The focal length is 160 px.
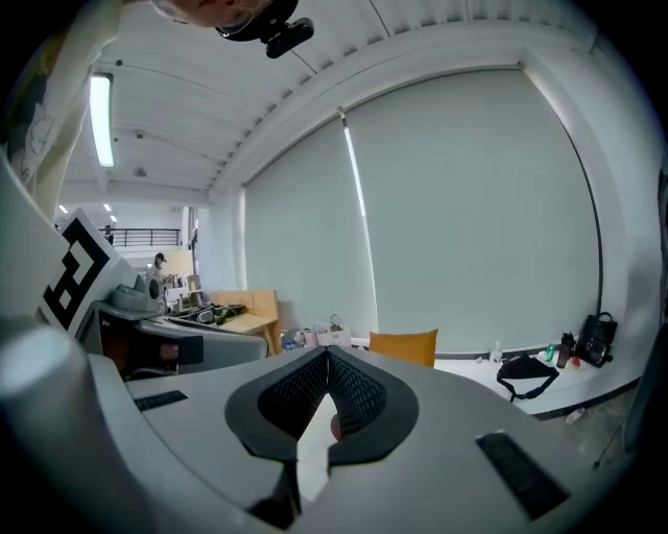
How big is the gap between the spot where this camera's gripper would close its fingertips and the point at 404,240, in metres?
1.034

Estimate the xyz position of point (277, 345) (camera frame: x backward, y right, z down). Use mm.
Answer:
(-1398, -536, 754)

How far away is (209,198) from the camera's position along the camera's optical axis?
2345 millimetres

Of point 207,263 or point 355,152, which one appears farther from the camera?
point 207,263

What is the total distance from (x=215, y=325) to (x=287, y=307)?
0.745 metres

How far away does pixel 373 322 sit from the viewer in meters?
1.195

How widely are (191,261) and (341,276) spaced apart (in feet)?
14.811

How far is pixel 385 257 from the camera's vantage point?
1.063 m

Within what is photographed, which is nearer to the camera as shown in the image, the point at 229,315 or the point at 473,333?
the point at 473,333

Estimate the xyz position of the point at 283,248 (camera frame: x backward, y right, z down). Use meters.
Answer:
(-1.624, -0.519, -0.206)

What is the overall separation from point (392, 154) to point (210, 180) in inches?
111.09

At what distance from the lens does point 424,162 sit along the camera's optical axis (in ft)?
2.819

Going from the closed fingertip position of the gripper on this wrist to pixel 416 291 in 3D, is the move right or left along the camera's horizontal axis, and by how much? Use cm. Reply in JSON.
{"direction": "right", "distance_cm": 56.5}

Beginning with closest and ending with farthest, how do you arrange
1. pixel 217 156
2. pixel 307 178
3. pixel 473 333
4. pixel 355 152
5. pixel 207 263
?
pixel 473 333
pixel 355 152
pixel 307 178
pixel 217 156
pixel 207 263

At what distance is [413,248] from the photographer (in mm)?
960

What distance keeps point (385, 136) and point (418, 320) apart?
1382 millimetres

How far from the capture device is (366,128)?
103.9cm

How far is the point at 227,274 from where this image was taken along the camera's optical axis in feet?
6.783

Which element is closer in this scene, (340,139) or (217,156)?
(340,139)

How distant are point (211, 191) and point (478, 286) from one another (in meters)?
3.678

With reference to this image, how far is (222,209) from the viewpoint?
2.106m

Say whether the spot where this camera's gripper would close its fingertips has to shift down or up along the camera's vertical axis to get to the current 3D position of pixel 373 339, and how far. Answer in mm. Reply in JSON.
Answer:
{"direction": "down", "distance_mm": 361}

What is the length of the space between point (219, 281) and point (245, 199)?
136.1 centimetres

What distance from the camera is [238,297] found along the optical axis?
180.4 cm

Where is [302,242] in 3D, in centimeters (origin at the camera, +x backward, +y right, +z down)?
(-148.4, -29.0, -24.6)

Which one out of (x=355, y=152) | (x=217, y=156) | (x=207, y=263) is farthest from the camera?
(x=207, y=263)

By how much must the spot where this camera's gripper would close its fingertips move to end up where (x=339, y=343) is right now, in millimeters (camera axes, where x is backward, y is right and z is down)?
(-1096, 66, 558)
